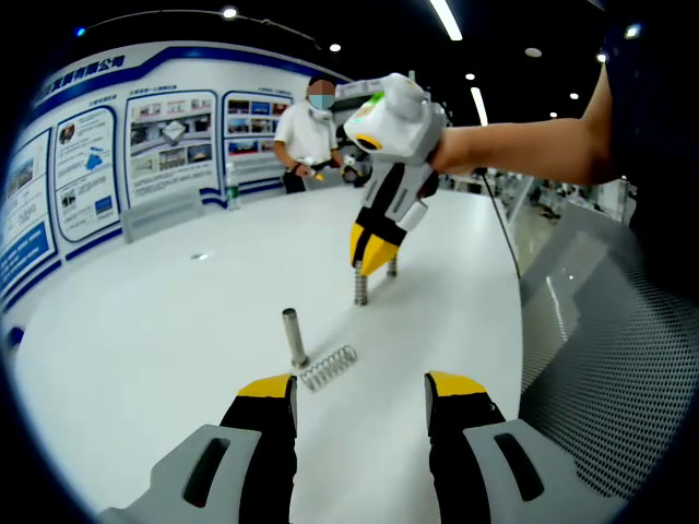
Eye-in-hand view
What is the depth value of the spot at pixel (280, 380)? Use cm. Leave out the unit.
9.6

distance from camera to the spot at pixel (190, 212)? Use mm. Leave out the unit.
850

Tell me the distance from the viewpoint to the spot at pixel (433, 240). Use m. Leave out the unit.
0.499

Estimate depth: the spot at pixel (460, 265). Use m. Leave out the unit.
0.378

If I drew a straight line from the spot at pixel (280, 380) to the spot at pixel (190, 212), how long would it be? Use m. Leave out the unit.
1.093

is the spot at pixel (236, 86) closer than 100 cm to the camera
no

